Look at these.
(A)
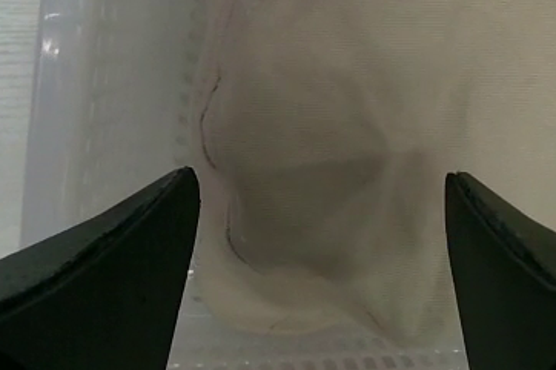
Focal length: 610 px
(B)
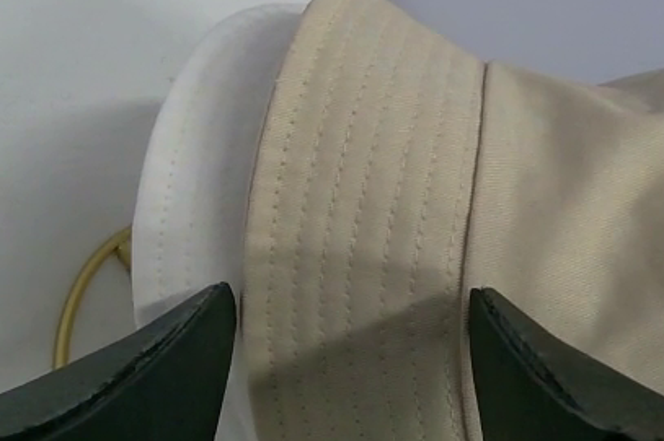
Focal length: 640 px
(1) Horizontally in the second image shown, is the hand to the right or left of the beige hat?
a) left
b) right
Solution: a)
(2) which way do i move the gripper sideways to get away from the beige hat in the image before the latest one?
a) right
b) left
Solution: b)
